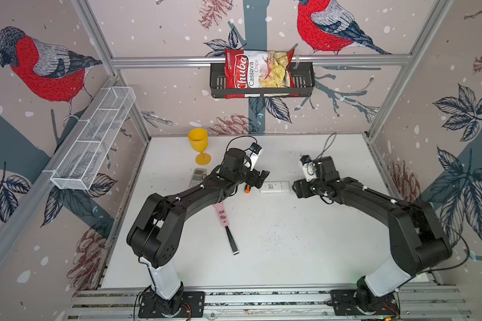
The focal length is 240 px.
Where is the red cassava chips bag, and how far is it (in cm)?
(244, 67), 88.4 cm
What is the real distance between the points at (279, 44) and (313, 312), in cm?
95.5
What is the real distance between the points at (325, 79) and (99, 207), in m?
1.07
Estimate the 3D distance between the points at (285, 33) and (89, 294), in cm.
115.2
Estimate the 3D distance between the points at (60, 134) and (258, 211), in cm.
72.9
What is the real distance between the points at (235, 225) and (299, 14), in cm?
82.5
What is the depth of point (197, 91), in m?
1.08
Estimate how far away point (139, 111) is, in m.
1.16
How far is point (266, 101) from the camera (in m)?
1.15
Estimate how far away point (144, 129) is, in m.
1.22
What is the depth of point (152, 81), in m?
1.03
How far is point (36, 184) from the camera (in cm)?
61.8
